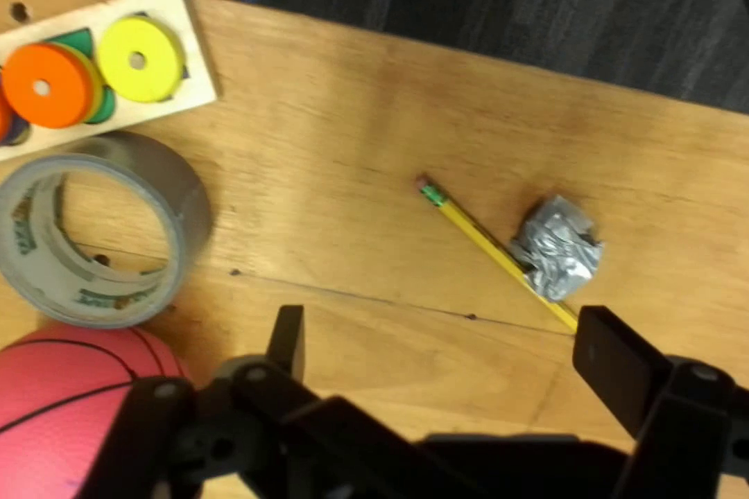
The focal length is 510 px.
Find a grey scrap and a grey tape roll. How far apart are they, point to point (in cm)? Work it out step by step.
Grey scrap: at (555, 248), depth ≈ 26.8 cm
Grey tape roll: at (89, 295), depth ≈ 26.9 cm
Difference across the image ≈ 24.7 cm
Depth difference = 26.9 − 26.8 = 0.1 cm
Straight-line distance = √(difference across the image² + depth difference²) = √(24.7² + 0.1²) = 24.7 cm
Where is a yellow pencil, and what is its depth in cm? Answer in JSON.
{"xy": [480, 238], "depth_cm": 28.0}
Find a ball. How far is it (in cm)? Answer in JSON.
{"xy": [40, 399], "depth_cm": 22.9}
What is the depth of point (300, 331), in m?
0.140
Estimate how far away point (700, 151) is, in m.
0.265
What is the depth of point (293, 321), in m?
0.141
